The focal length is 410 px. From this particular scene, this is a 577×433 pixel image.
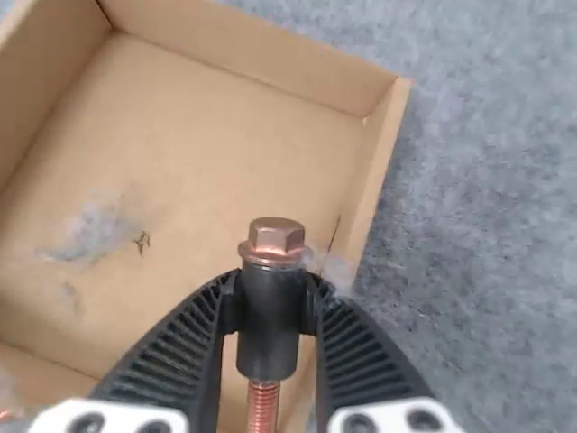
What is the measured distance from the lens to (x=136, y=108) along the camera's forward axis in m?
0.248

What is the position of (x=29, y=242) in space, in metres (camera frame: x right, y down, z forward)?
(-0.147, 0.014, 0.223)

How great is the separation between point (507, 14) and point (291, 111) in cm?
18.5

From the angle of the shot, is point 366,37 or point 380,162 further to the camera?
point 366,37

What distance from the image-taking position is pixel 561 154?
0.909 ft

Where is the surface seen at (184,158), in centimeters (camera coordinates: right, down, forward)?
(-6.8, -3.5, 24.3)

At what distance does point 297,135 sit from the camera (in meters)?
0.253

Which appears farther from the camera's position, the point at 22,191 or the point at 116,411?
the point at 22,191

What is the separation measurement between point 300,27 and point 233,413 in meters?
0.247

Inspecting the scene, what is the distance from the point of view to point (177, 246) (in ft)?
0.751

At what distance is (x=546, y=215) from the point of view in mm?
264

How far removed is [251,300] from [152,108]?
6.97 inches

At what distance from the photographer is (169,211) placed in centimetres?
23.4

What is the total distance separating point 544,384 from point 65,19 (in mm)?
337

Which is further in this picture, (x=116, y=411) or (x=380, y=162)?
(x=380, y=162)

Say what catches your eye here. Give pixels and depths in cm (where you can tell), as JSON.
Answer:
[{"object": "dark sleeve", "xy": [268, 324], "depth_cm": 11.6}, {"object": "cardboard box", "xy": [271, 58]}, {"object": "copper bolt", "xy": [275, 242], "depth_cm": 11.4}]

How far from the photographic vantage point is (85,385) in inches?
7.74

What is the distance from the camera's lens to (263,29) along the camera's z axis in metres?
0.216
